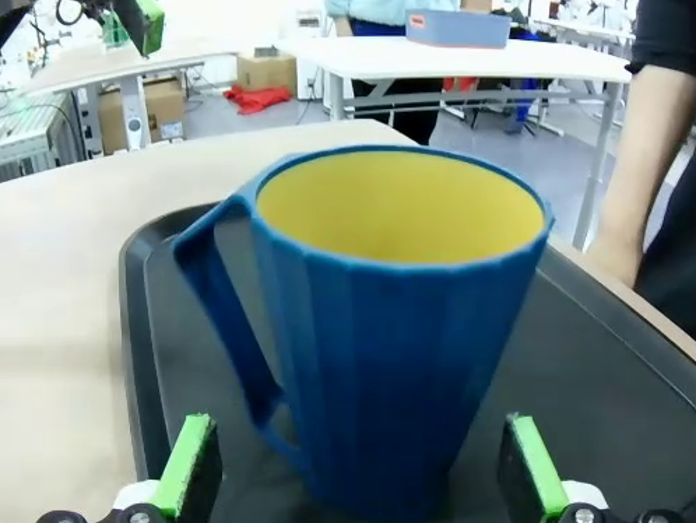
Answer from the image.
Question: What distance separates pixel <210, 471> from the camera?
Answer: 12.0 centimeters

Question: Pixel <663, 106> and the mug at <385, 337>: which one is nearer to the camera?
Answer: The mug at <385, 337>

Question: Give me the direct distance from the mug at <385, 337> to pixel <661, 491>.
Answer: 16.2 centimeters

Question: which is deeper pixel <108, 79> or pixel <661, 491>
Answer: Pixel <108, 79>

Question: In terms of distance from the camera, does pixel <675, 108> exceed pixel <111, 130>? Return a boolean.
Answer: False

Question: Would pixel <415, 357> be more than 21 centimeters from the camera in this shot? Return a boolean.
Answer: False

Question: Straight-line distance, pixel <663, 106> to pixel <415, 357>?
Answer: 36.5 centimeters

